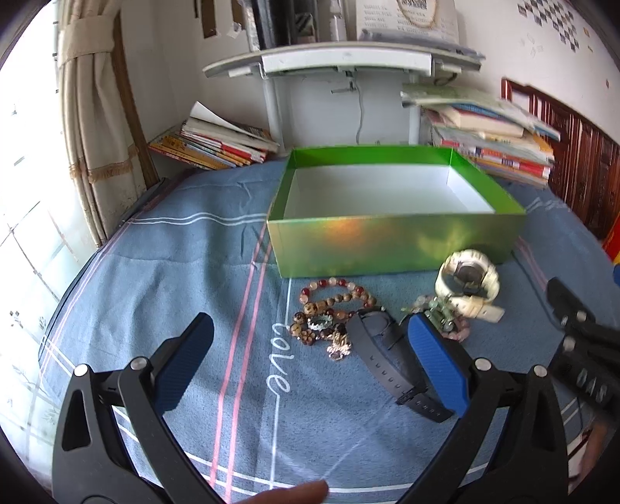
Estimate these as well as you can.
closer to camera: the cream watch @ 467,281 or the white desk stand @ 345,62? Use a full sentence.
Of the cream watch @ 467,281 and the white desk stand @ 345,62, the shallower in depth is the cream watch.
